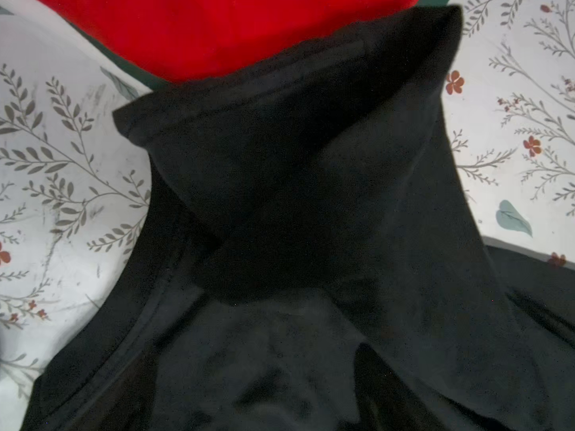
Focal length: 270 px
Approach-axis distance from fingertips to the cloth at [197, 24], please. Approximately 7.2 cm.
Determine the left-right offset of the cloth at [197, 24] from the fingertips. Left by 2.3 cm.
Vertical misalignment, gripper frame, to the cloth at [197, 24]: how much and which way? Up by 10.2 cm.
